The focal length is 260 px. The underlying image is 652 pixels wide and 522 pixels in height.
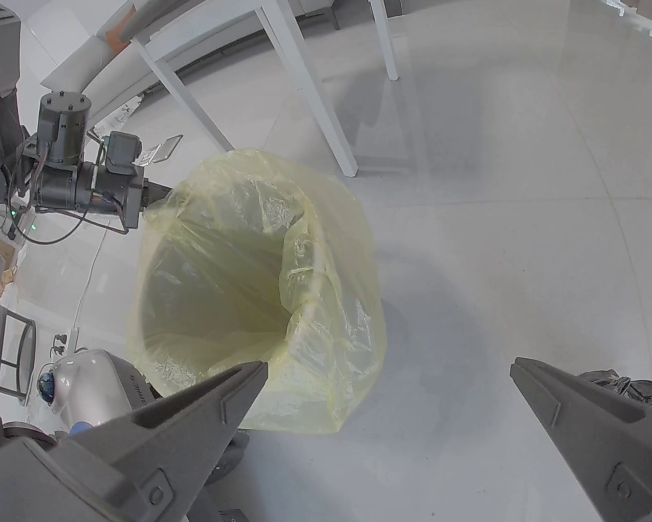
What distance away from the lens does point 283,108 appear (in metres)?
0.78

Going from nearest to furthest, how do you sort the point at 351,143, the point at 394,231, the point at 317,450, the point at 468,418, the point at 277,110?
the point at 468,418 → the point at 317,450 → the point at 394,231 → the point at 351,143 → the point at 277,110

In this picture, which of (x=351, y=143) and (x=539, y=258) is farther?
(x=351, y=143)

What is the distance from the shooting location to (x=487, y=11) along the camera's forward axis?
65.9 cm

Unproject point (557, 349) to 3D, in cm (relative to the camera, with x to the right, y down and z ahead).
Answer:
(31.1, 13.5, 27.1)

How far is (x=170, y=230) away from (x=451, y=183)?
1.480ft

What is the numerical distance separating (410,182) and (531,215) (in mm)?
233

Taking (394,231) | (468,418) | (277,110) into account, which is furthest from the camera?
(277,110)

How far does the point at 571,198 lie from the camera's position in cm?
32.5

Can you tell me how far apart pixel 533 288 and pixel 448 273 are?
135 millimetres

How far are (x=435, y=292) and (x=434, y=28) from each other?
0.99 metres

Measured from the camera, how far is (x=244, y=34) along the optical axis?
3.440ft

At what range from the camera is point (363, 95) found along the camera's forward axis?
2.139 ft

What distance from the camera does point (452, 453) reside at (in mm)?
286

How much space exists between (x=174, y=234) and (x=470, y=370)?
0.41m

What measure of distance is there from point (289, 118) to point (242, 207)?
0.59m

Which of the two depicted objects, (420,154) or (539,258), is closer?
(539,258)

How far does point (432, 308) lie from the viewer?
14.80 inches

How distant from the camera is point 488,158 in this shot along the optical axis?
0.42 metres

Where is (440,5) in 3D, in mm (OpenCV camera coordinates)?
(455, -1159, 792)

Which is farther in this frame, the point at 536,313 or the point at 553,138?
the point at 553,138

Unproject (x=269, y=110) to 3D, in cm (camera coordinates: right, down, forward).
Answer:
(-20.9, -49.2, 81.3)

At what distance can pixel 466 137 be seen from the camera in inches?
18.26
